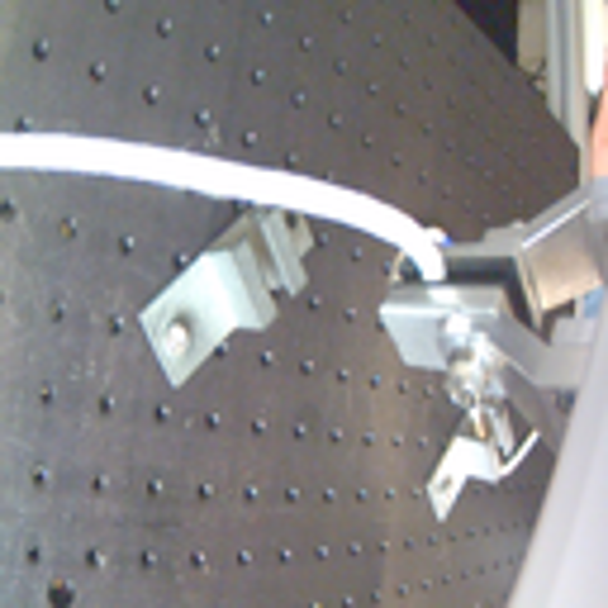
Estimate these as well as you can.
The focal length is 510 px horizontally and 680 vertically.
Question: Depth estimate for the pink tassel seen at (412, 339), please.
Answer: The camera can't see the pink tassel from here.

Question: How far is pixel (501, 68) located from pixel (562, 144)?
Answer: Approximately 4.5 inches

